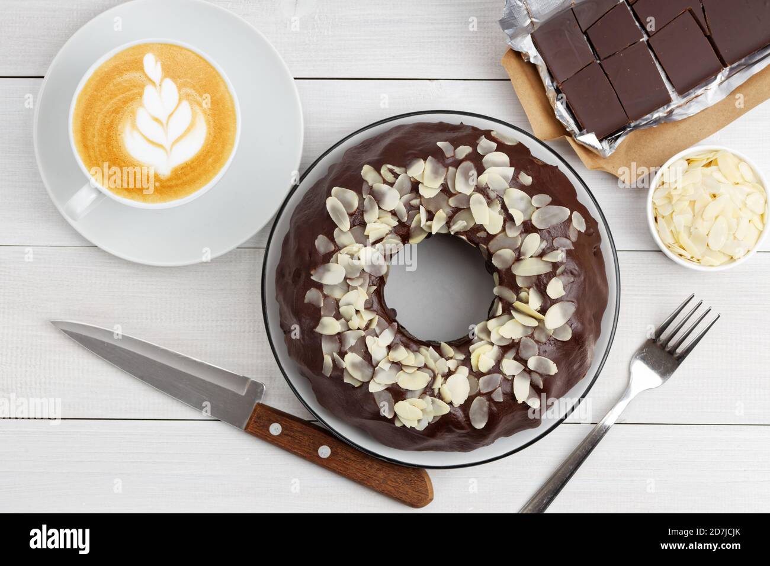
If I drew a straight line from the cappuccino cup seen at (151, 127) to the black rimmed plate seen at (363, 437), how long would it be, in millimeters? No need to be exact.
~209mm.
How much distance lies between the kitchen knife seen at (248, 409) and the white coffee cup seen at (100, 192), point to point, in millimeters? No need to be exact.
~154mm.
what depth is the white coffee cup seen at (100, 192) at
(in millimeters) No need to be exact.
~490mm.
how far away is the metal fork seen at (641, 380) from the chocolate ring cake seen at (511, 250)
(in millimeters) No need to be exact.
~142mm.
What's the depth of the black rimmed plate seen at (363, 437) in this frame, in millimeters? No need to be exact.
~497mm.
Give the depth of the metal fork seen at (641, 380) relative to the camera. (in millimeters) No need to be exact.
~541mm.
